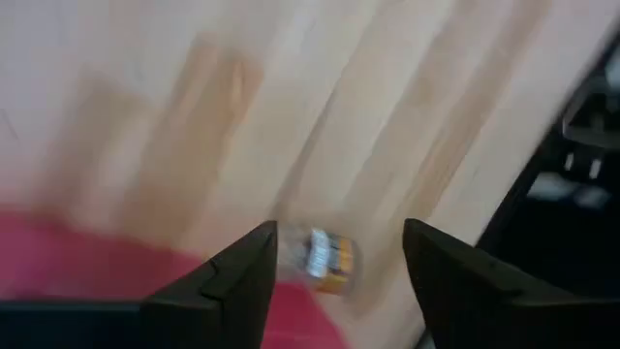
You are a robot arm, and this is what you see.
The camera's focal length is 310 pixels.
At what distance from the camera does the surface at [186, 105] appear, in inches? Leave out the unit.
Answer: 7.3
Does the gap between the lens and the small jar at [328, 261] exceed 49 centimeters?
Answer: No
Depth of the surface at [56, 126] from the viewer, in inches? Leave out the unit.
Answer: 6.7
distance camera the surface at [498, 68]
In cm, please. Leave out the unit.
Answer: 23.4
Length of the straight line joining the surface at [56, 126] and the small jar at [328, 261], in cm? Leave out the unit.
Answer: 17.3
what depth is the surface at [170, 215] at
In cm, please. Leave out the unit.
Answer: 20.1
